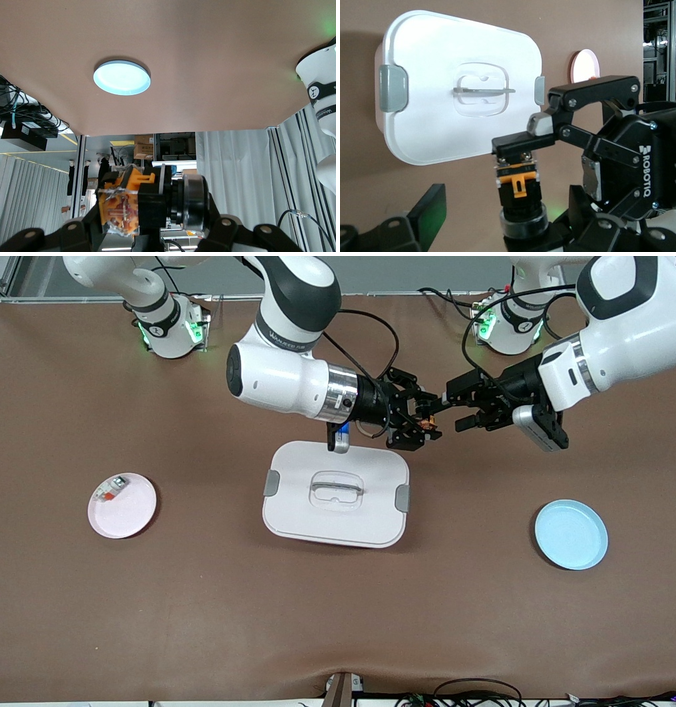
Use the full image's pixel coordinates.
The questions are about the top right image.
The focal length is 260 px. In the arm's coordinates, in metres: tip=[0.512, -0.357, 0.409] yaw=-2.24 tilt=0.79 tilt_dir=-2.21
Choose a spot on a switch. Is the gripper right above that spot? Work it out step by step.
Switch: pixel (519, 183)
Spot straight below the gripper: (506, 202)
Offset right in the image ~ 0.002 m
Offset up in the image ~ 0.015 m
Image right, in the arm's axes = (cos(yaw), sin(yaw)) = (cos(-2.24), sin(-2.24)) = (-0.620, -0.784)
Image up, in the arm's axes = (-sin(yaw), cos(yaw)) = (0.784, -0.620)
Move = offset right * image right + offset up * image up = 0.002 * (-0.620, -0.784) + 0.015 * (0.784, -0.620) = (0.011, -0.011) m
New position = tip + move = (0.512, -0.357) + (0.011, -0.011) = (0.523, -0.368) m
Length of the move = sqrt(0.011**2 + (-0.011)**2) = 0.016 m
Lined up (within 0.02 m)? 0.016 < 0.02, so yes
